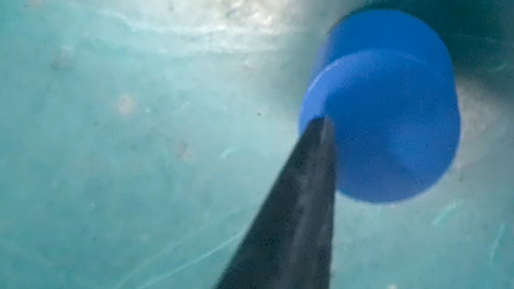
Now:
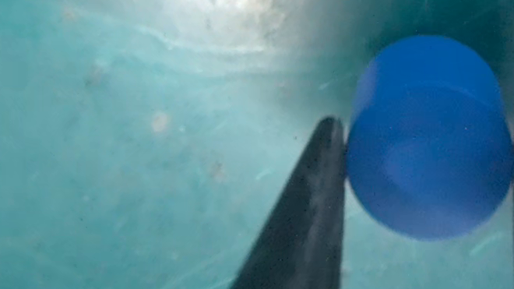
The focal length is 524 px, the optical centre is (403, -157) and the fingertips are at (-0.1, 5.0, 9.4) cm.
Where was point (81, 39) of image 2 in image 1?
[46, 24]
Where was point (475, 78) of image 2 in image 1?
[428, 48]
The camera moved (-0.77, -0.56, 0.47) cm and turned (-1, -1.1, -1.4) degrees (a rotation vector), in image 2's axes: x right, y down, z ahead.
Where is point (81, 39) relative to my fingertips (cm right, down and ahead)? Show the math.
Same point in image 1: (46, 24)
Lens distortion: small
Without the rotation = (46, 24) rotated by (1, 1.1, 1.4) degrees = (58, 3)
Shift in y = 3 - 39 = -36 px
Pixels from centre = 3 - (-157) = 160 px
Depth = (focal length × move down - pixels from centre × move ahead) / shift = (524 × (-0.56) - 160 × 0.47) / (-36) = (-293.44 - 75.2) / (-36) = -368.64 / (-36) = 10.2 cm
Right of the camera ≈ -6.3 cm
Down from the camera ≈ 3.6 cm
Offset = (right, down, depth) - fingertips = (-6.3, 3.6, 10.2) - (-0.1, 5.0, 9.4) = (-6.2, -1.4, 0.8) cm
Between the fingers? no
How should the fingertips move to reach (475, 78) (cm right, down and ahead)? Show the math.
Same point in image 1: (428, 48)
Lens distortion: small
Without the rotation = (428, 48) rotated by (1, 1.1, 1.4) degrees = (433, 38)
Shift in x = 433 - 475 = -42 px
Pixels from centre = 433 - 403 = 30 px
Depth = (focal length × move right - pixels from centre × move ahead) / shift = (524 × (-0.77) - 30 × 0.47) / (-42) = (-403.48 - 14.1) / (-42) = -417.58 / (-42) = 9.9 cm
Right of the camera ≈ 1.4 cm
Down from the camera ≈ 4.2 cm
Offset = (right, down, depth) - fingertips = (1.4, 4.2, 9.9) - (-0.1, 5.0, 9.4) = (1.5, -0.8, 0.5) cm
Between the fingers? maybe
